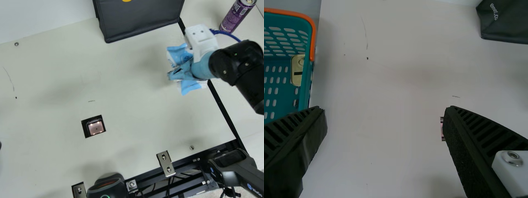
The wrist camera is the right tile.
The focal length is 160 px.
Operator: The basket near (307, 70) to the spot at (277, 45), how far?
Robot: approximately 216 millimeters
Operator: distance the spot at (375, 79) and the spot at (325, 75)
Robot: approximately 121 millimeters
Operator: Depth comparison between the spot at (345, 55) and the basket near (307, 70): which is farther?
Robot: the spot at (345, 55)
Operator: The spot at (375, 79) — depth?
Robot: approximately 410 millimeters
Operator: the camera and the spot at (373, 92) more than 190 millimeters apart?
Robot: yes
Operator: How far does the camera sit from the spot at (325, 75)?
Robot: approximately 390 millimeters
